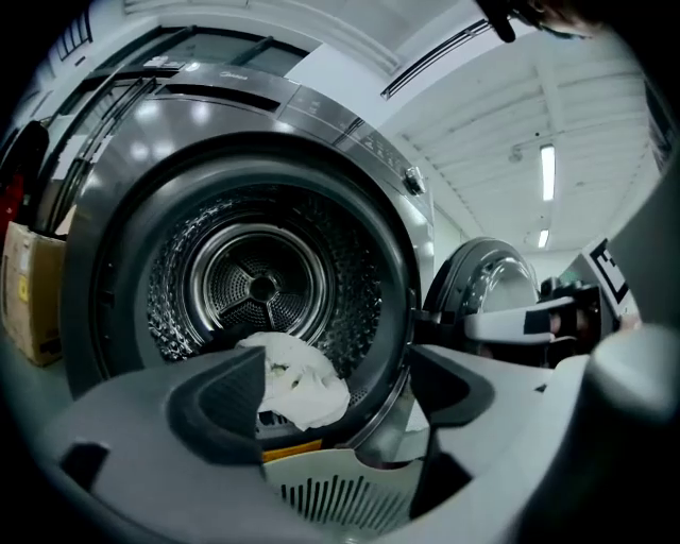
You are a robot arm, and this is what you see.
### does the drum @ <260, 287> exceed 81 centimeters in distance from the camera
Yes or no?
No.

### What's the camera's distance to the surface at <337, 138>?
18.8 centimeters.

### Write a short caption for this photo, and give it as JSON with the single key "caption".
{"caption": "A gripper in front of an open front-loading laundry machine with a white cloth at its opening"}

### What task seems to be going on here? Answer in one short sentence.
A gripper seems to be loading or unloading a white cloth at a laundry machine.

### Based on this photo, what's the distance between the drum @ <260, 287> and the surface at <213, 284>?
Estimated: 17.3 centimeters.

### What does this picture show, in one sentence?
A wide-angle view past a gripper's jaws shows an open, dark grey front-loading laundry machine with a white cloth at its opening, in a bright room with ceiling lights.

